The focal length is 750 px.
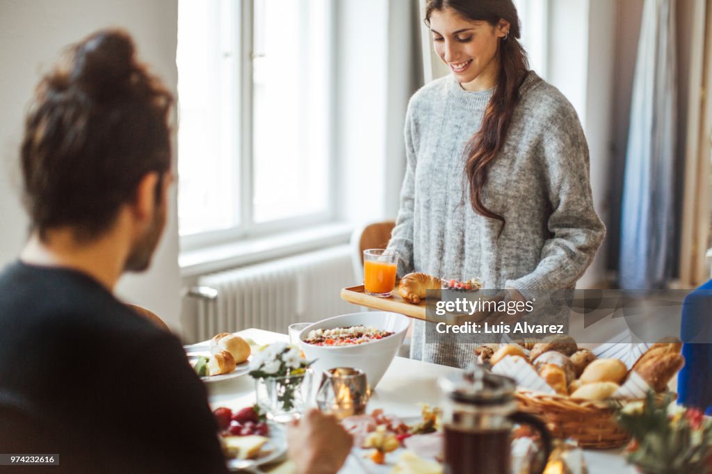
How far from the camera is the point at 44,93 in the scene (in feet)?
2.43

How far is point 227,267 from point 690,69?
9.97 ft

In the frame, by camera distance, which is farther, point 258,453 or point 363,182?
point 363,182

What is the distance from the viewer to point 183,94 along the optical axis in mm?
2492

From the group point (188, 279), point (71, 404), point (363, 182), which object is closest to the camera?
point (71, 404)

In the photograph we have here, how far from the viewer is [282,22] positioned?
9.67 feet

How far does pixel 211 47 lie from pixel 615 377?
194cm

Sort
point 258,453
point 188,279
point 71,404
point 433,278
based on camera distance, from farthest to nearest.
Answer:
1. point 188,279
2. point 433,278
3. point 258,453
4. point 71,404

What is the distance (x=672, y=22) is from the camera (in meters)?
4.09

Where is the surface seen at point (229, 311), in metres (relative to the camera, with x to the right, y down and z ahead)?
(-0.42, 0.25, 2.45)

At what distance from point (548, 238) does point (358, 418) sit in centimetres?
75

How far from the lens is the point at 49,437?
76 cm

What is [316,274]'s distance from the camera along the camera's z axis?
111 inches

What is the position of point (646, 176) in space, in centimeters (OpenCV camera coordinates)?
(162, -34, 416)

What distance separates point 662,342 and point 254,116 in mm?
2053

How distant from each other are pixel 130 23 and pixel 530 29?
9.84 feet

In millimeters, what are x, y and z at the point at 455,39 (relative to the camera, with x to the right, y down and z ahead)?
(209, -418, 1574)

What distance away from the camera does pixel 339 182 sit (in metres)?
3.23

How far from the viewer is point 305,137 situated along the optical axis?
10.3ft

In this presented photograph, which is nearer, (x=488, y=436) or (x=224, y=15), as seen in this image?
(x=488, y=436)

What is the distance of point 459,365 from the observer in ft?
5.80

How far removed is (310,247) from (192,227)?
21.6 inches

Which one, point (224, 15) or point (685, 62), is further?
point (685, 62)
